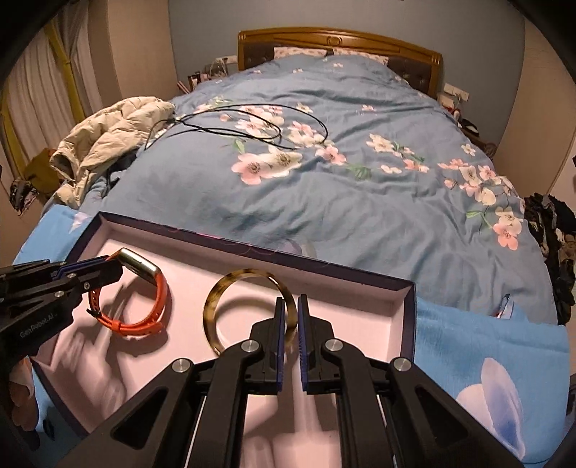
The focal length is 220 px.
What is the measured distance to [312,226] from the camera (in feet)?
1.090

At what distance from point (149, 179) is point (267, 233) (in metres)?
0.263

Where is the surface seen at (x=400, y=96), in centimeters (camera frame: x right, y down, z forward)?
(55.9, -77.1, 81.0)

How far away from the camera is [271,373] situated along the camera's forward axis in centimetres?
6.4

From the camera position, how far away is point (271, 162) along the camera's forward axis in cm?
40.7

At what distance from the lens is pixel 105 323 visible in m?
0.111

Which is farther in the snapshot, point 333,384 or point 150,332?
point 150,332

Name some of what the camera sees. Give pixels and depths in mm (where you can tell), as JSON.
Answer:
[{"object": "looped black cable", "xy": [252, 126]}, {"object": "beige padded jacket", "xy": [108, 144]}, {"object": "tortoiseshell bangle", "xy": [248, 310]}, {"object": "watch", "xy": [137, 299], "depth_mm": 150}]

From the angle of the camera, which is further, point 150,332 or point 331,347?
point 150,332

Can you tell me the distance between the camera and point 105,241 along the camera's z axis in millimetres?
186

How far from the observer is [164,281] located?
13.5 centimetres

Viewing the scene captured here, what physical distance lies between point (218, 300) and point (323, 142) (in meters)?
0.529

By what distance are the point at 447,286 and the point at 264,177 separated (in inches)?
14.12

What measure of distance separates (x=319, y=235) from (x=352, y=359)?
26.7 cm

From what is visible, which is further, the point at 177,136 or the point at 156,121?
the point at 156,121

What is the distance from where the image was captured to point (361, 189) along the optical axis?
41.6 centimetres

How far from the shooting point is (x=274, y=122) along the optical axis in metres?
0.530

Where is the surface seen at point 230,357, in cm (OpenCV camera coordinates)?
(-2.0, 3.7, 6.7)
